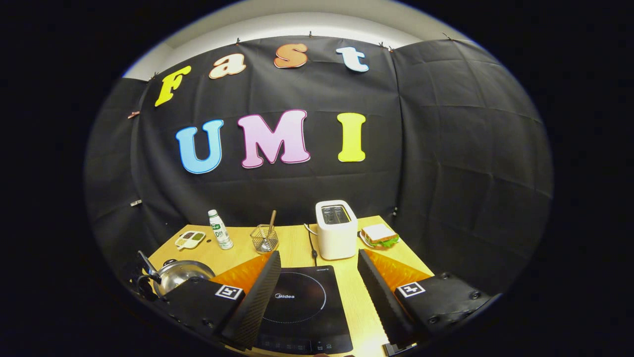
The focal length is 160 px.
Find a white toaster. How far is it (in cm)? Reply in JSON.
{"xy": [337, 230], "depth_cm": 45.6}
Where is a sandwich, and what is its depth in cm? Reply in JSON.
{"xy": [379, 234], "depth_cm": 54.5}
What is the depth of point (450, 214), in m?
0.628
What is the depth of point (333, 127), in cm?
87.9
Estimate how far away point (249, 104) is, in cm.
75.2
